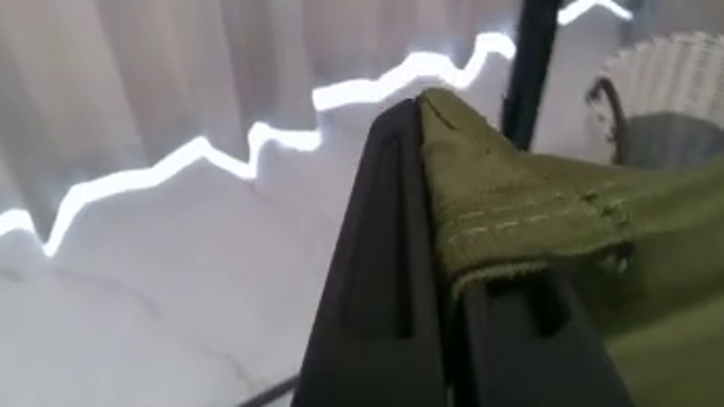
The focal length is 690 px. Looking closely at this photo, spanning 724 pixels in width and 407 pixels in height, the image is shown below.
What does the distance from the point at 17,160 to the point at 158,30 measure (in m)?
0.341

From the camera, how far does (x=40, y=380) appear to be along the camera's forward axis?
1134 mm

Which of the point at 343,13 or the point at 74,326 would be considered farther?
the point at 343,13

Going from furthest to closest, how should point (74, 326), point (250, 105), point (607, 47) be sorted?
point (607, 47), point (250, 105), point (74, 326)

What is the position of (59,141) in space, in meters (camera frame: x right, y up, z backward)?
(-0.568, 0.118, -1.281)

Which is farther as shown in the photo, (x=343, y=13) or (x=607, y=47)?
(x=607, y=47)

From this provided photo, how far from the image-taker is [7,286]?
4.104 feet

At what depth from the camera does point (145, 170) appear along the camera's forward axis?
1.403 m

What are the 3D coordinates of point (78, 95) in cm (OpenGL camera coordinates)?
(-51.8, 20.0, -123.9)

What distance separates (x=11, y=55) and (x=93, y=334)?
19.43 inches

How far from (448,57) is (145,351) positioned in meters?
0.959

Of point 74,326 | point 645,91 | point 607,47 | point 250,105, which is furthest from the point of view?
point 607,47

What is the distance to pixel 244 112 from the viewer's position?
1399 millimetres

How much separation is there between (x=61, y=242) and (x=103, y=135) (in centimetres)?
22.0

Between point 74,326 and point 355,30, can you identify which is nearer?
point 74,326

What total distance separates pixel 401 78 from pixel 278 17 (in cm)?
42.4

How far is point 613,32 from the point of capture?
5.824 feet

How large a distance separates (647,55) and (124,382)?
976mm

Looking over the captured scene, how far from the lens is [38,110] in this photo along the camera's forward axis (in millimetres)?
1216

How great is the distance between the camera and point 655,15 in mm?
1598

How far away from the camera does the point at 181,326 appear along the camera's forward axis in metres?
1.201

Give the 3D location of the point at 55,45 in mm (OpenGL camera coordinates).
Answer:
(-526, 274, -1154)

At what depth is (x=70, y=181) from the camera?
1.336m
